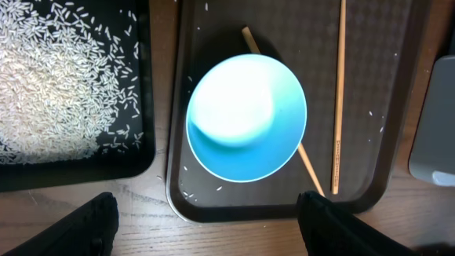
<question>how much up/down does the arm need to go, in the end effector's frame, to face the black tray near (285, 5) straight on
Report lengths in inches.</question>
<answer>2.3 inches up</answer>
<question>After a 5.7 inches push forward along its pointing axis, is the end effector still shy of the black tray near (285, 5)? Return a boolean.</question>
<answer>True</answer>
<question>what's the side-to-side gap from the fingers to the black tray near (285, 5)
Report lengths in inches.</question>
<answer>3.3 inches right</answer>
